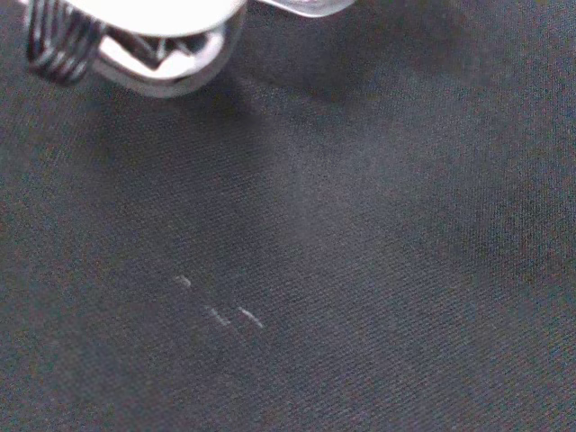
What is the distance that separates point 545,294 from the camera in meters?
0.127

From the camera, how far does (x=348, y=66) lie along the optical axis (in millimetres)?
139

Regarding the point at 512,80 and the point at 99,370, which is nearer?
the point at 99,370

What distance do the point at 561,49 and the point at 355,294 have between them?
4.03 inches

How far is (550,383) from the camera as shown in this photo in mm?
118

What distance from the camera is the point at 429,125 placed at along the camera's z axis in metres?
0.138

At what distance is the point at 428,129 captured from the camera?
137 mm

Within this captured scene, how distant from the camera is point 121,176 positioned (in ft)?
0.371

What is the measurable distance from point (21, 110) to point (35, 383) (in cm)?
5.5

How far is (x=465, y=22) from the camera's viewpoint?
0.155 m

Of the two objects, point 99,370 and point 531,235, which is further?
point 531,235

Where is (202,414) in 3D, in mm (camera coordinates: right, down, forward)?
(-16, 36, 100)

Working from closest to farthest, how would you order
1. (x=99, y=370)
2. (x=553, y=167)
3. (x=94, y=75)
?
(x=99, y=370) < (x=94, y=75) < (x=553, y=167)

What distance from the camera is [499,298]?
0.123 metres

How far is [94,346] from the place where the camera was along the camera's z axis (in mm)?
100

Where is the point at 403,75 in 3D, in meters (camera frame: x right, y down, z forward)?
(0.029, -0.037, 0.142)

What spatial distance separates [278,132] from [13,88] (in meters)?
0.056

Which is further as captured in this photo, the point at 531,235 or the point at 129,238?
the point at 531,235

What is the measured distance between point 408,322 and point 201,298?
0.043m

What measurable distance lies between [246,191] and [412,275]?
41 mm

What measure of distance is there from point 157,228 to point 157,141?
20 millimetres

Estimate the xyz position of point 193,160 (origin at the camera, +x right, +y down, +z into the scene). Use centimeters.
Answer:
(-2.1, -1.2, 11.8)

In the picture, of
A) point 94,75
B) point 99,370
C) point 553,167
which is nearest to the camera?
point 99,370
